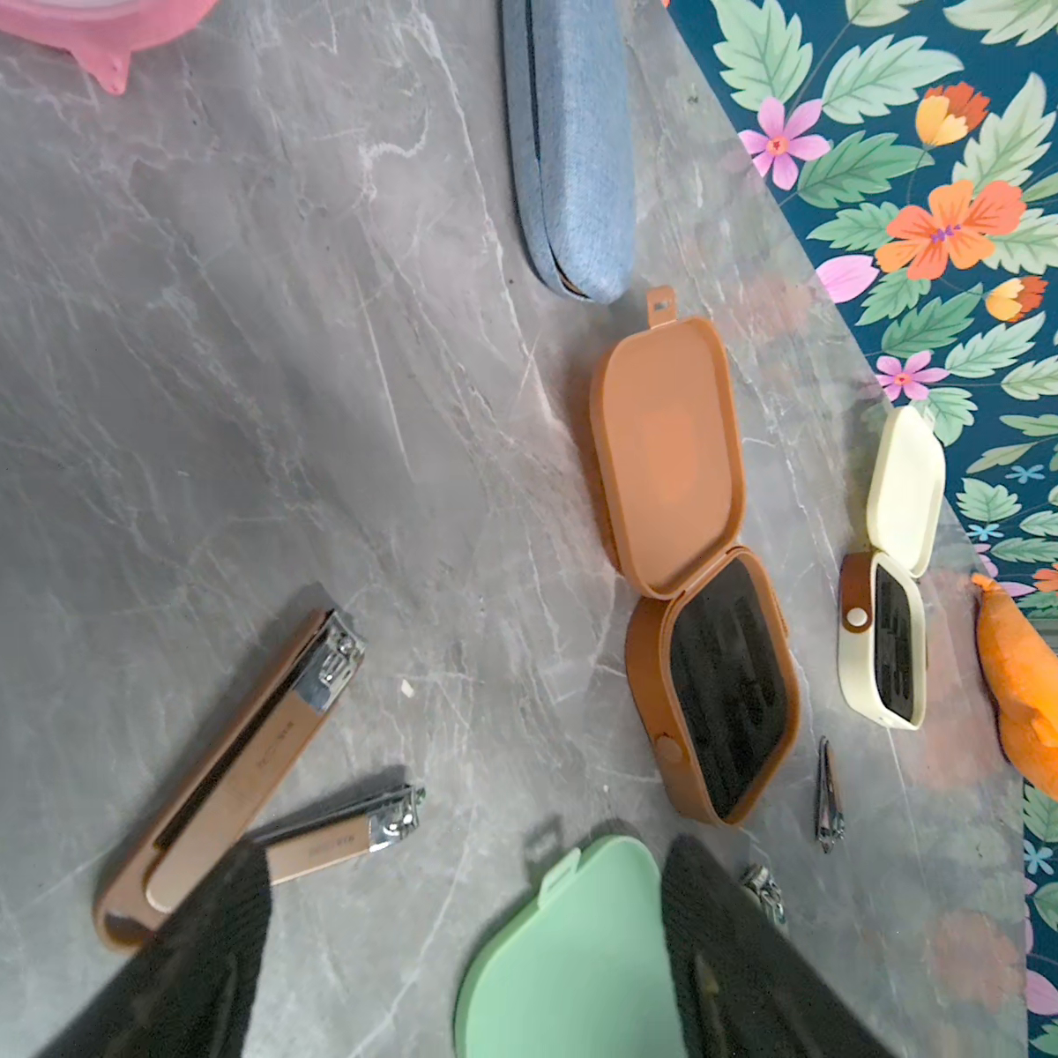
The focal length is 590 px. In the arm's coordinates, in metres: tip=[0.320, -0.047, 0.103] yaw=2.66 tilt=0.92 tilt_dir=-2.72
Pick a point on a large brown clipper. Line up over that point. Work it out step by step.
Large brown clipper: at (232, 769)
Where the gripper would land: (287, 789)
Error right in the picture ≈ -0.014 m
Error up in the picture ≈ 0.006 m
Picture right, in the arm's axes = (cos(yaw), sin(yaw)) = (cos(2.66), sin(2.66)) = (-0.886, 0.463)
Picture up, in the arm's axes = (-sin(yaw), cos(yaw)) = (-0.463, -0.886)
Move = error right × picture right + error up × picture up = -0.014 × (-0.886, 0.463) + 0.006 × (-0.463, -0.886) = (0.010, -0.012) m
New position = tip + move = (0.320, -0.047) + (0.010, -0.012) = (0.330, -0.059) m
Length of the move = √(0.010² + (-0.012)²) = 0.016 m
Lined up before moving (within 0.02 m)? 0.016 < 0.02, so yes
